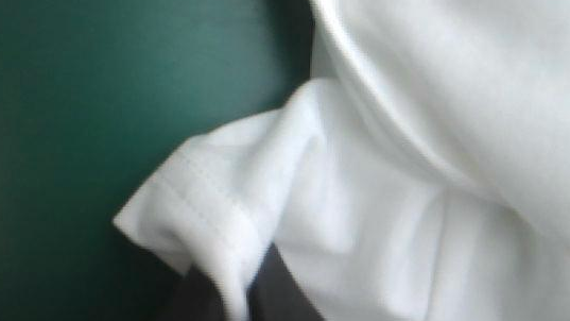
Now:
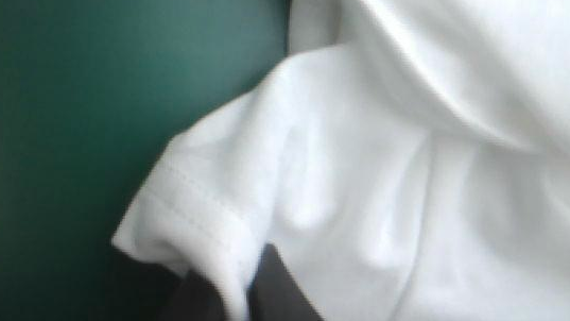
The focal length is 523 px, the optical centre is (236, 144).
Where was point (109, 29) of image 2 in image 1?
[123, 33]
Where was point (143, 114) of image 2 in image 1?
[157, 129]
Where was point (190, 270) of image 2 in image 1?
on the gripper
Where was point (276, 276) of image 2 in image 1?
on the gripper
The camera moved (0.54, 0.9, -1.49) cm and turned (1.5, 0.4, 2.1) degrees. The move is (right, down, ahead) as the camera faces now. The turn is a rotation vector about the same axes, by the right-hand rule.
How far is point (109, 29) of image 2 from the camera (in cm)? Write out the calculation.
Match in image 1: (123, 33)
Lens distortion: small
Without the rotation = (123, 33) rotated by (-1.5, -0.4, -2.1) degrees = (116, 51)
Disparity in y = 51 - 29 = 22 px
Pixels from centre = 51 - 144 = -93 px
Depth = (focal length * move down - pixels from centre * move ahead) / disparity = (523 * 0.9 - (-93) * (-1.49)) / 22 = (470.7 - 138.57) / 22 = 332.13 / 22 = 15.1 cm
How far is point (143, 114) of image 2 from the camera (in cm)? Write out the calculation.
Match in image 1: (157, 129)
Lens distortion: small
Without the rotation = (157, 129) rotated by (-1.5, -0.4, -2.1) degrees = (153, 146)
Disparity in y = 146 - 114 = 32 px
Pixels from centre = 146 - 144 = 2 px
Depth = (focal length * move down - pixels from centre * move ahead) / disparity = (523 * 0.9 - 2 * (-1.49)) / 32 = (470.7 - (-2.98)) / 32 = 473.68 / 32 = 14.8 cm
